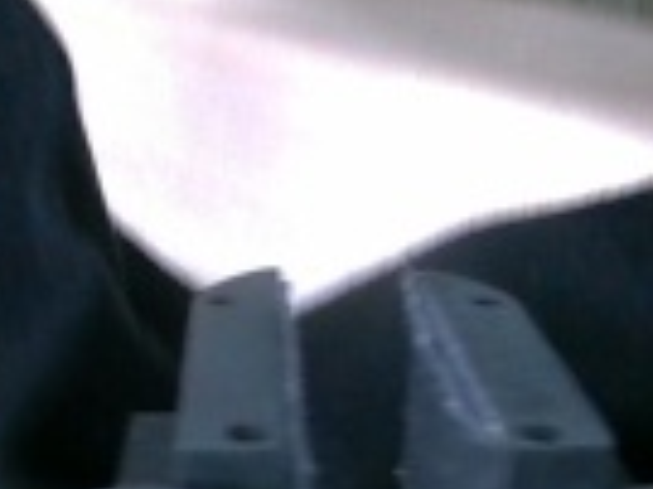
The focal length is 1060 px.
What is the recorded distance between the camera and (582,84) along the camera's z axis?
0.621 ft

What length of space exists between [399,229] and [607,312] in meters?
0.05

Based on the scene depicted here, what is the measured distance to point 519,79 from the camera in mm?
195

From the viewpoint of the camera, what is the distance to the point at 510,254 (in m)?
0.17

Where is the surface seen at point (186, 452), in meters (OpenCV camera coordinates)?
(-0.010, 0.015, 0.075)

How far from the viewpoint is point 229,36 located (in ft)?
0.77

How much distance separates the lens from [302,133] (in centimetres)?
20.8

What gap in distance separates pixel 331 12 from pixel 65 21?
3.02 inches

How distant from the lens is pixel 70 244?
7.08 inches

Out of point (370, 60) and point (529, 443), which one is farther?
point (370, 60)

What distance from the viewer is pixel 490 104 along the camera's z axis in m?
0.19

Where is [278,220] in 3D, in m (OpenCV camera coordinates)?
(-0.009, -0.004, 0.196)

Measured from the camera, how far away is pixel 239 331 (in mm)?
96

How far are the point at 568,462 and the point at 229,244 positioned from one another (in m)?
0.13

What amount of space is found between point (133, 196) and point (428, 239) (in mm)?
67

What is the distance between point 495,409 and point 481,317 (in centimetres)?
1.8

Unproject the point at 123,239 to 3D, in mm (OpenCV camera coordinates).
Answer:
(-39, -1, 201)

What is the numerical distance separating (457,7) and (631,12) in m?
0.04

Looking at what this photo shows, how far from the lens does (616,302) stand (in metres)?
0.14
